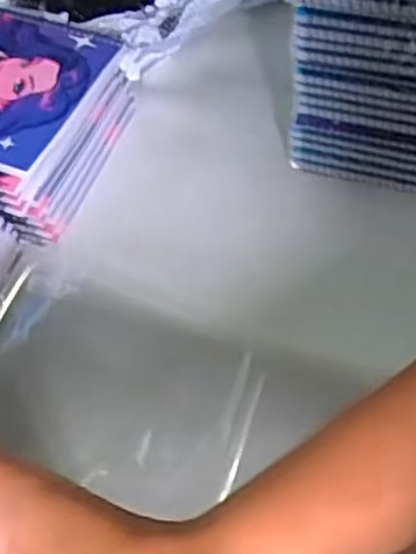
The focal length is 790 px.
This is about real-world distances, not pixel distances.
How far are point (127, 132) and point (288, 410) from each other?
26.5cm

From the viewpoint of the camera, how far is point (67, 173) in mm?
603

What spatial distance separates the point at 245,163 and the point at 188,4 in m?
0.154

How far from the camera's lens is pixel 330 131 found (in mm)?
588

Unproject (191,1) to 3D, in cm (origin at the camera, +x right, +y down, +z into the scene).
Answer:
(-1.5, -24.0, 66.3)

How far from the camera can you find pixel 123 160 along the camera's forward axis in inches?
25.09

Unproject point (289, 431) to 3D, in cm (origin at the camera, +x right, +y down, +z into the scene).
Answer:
(5.5, 10.0, 53.9)

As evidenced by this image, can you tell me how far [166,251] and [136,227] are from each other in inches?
1.23

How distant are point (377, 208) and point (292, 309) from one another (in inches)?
4.41

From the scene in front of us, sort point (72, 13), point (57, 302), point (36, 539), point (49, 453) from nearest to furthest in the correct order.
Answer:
1. point (36, 539)
2. point (49, 453)
3. point (57, 302)
4. point (72, 13)

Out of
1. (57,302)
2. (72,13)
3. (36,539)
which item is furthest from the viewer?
(72,13)

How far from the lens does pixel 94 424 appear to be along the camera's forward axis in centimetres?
53.6

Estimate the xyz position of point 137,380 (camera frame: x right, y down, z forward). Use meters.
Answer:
(-0.046, 0.067, 0.548)

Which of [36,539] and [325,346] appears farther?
[325,346]

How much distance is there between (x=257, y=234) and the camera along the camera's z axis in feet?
2.039

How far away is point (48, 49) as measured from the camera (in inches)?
24.43

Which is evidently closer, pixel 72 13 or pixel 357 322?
pixel 357 322

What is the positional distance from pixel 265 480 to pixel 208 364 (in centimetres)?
23.0

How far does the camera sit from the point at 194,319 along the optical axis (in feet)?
1.901

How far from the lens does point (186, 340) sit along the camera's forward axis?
56.8 centimetres

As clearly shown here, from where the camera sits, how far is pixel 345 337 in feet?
1.860

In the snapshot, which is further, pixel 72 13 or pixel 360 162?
pixel 72 13

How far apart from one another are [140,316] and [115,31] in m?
0.261
